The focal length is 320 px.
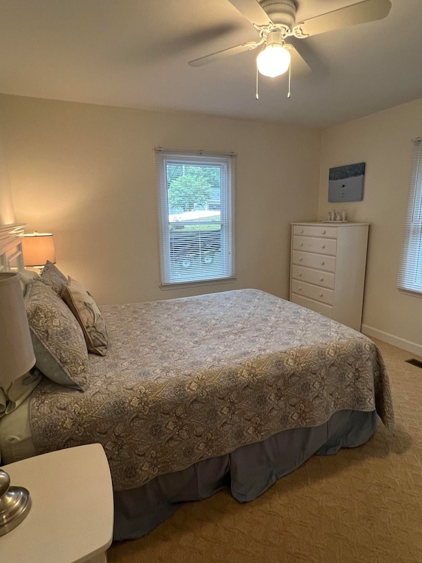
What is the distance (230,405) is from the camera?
1.59 metres

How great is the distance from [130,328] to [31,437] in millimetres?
1058

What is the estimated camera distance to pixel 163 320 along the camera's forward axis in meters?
2.43

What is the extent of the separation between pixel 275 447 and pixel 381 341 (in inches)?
97.6

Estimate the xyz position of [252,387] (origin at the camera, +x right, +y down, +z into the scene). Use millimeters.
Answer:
(212, 539, 1640)

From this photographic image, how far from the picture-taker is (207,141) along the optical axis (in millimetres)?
3678

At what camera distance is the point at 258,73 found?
8.05 ft

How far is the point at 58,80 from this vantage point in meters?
2.60

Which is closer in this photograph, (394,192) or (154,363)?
(154,363)

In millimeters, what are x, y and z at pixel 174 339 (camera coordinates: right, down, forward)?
(-229, 368, 2056)

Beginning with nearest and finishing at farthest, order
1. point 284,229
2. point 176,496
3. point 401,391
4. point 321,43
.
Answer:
point 176,496 < point 321,43 < point 401,391 < point 284,229

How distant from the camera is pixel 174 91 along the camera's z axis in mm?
2850

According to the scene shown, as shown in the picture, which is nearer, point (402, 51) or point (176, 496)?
point (176, 496)

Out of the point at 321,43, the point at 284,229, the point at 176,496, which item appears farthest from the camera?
the point at 284,229

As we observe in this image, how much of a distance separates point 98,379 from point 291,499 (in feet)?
3.84

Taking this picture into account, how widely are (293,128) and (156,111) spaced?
69.4 inches

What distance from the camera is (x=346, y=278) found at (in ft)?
12.0

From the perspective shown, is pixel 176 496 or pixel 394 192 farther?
pixel 394 192

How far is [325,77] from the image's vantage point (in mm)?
2545

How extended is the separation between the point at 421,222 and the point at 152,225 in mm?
2756

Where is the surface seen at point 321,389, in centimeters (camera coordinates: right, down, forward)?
(62, 60, 180)

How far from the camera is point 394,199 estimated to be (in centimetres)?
341

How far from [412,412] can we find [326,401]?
3.42 ft
